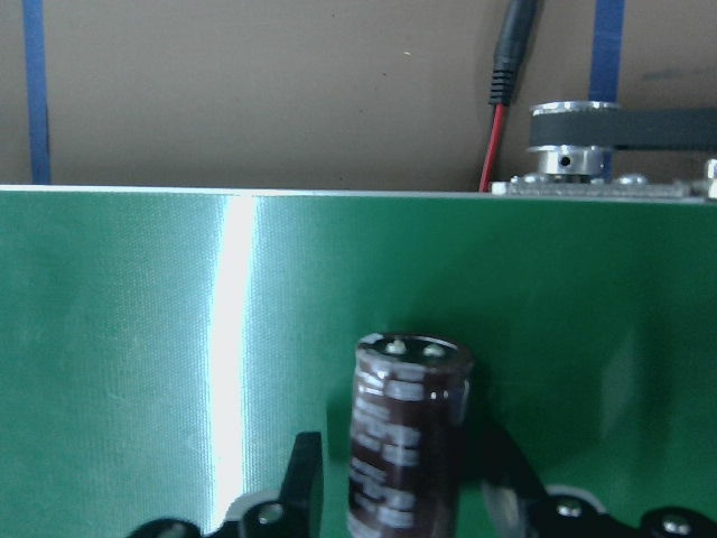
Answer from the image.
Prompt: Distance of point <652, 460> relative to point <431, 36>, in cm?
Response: around 16.4cm

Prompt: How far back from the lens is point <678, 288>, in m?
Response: around 0.138m

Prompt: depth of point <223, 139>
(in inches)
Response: around 8.8in

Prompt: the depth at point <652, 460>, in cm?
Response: around 14.5cm

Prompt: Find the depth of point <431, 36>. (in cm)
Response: around 20.1cm

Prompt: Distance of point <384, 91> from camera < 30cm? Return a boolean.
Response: true

